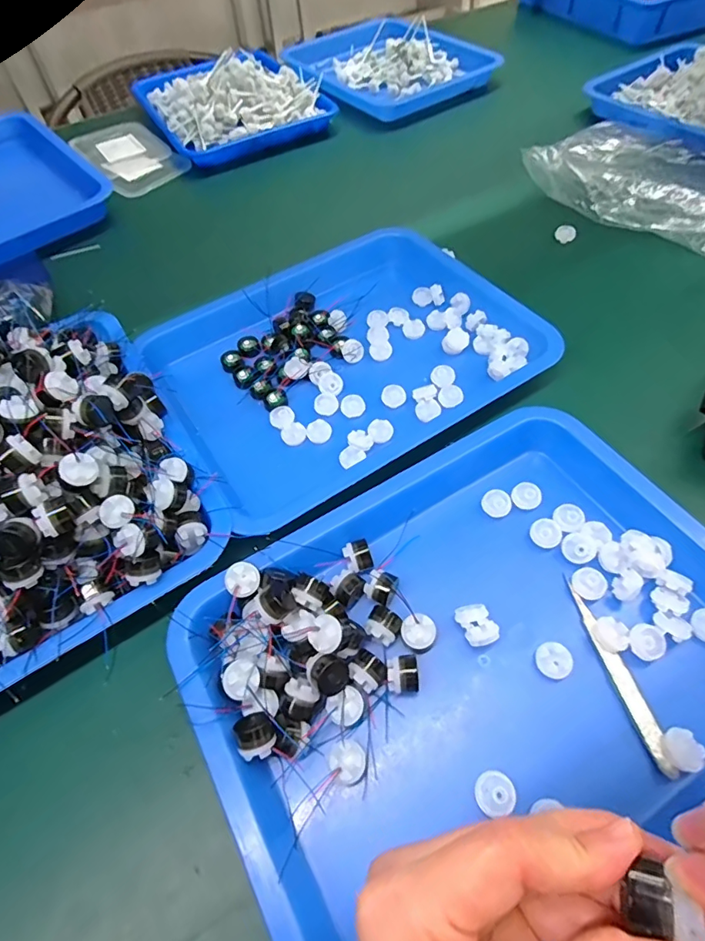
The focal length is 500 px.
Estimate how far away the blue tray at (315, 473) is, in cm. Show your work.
Endpoints: (233, 530), (561, 335)
Real size: about 35.5 cm
Apparent size = sqrt((561 - 233)^2 + (530 - 335)^2) = 382 px
Depth = focal length * real size / apparent size = 500 * 35.5 / 382 = 46.5 cm
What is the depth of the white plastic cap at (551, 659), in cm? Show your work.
Endpoints: (553, 641), (553, 680)
Real size: about 2.4 cm
Apparent size = 680 - 641 = 39 px
Depth = focal length * real size / apparent size = 500 * 2.4 / 39 = 30.8 cm
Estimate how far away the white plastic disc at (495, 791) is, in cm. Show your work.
Endpoints: (495, 770), (495, 818)
Real size: about 2.6 cm
Apparent size = 818 - 770 = 48 px
Depth = focal length * real size / apparent size = 500 * 2.6 / 48 = 27.1 cm
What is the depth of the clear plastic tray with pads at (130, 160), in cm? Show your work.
Endpoints: (69, 141), (191, 167)
Real size: about 18.7 cm
Apparent size = sqrt((191 - 69)^2 + (167 - 141)^2) = 125 px
Depth = focal length * real size / apparent size = 500 * 18.7 / 125 = 74.8 cm
